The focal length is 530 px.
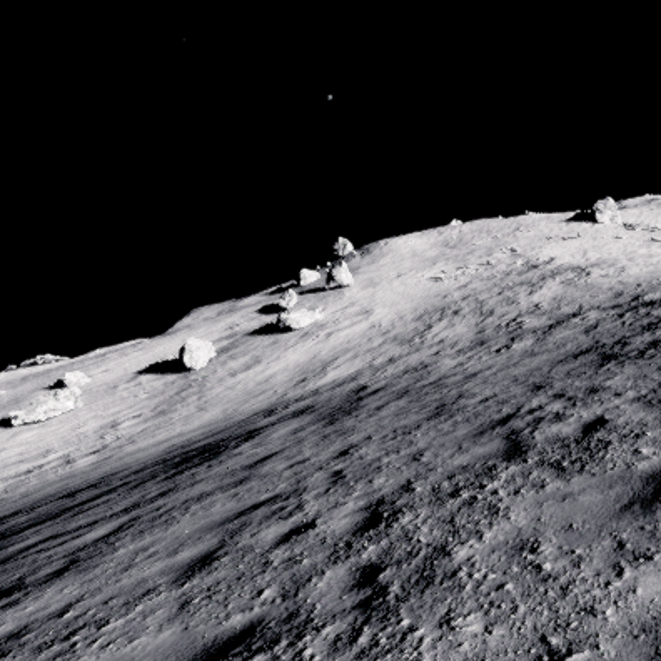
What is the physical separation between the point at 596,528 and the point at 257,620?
9.57 ft

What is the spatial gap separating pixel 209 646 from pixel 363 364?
74.3ft

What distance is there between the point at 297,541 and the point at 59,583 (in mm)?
3710

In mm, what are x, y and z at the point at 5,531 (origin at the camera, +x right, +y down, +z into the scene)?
(-7456, 4607, 14116)

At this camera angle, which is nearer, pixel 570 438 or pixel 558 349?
pixel 570 438

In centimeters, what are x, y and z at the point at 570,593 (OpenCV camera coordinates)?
(163, 175, 361)

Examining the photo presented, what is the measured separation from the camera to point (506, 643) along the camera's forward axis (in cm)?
336

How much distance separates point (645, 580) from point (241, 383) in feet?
97.7

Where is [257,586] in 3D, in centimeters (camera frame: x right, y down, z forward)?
(-65, 244, 556)

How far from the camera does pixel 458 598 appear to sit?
13.3 ft

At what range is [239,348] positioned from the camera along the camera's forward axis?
134 ft

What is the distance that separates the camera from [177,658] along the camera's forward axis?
469 centimetres

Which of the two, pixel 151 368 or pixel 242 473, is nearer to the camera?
pixel 242 473

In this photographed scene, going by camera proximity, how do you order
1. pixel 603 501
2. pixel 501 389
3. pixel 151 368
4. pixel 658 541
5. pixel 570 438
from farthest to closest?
pixel 151 368 → pixel 501 389 → pixel 570 438 → pixel 603 501 → pixel 658 541

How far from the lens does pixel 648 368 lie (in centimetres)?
923

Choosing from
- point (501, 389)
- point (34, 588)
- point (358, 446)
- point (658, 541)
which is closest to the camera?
point (658, 541)

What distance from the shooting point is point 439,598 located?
4.15 meters

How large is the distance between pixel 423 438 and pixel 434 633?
589 centimetres

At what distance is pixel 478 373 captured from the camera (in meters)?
15.1

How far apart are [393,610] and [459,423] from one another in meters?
5.88

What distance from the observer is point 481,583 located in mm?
4144

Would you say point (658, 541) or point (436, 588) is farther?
point (436, 588)

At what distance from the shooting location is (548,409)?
8.61 m
